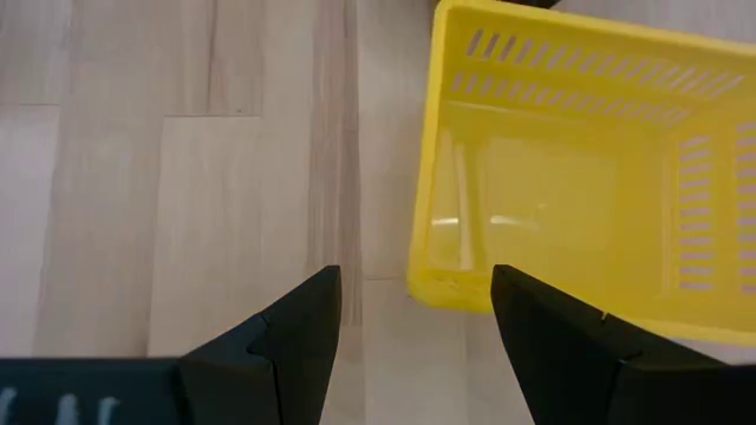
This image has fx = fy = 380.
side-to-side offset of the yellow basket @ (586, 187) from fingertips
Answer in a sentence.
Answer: Laterally, the yellow basket lies away from the gripper tips by 3.7 inches right.
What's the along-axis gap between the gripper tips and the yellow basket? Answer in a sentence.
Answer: Along the tool axis, the yellow basket sits beyond the tool tip by 3.5 inches.
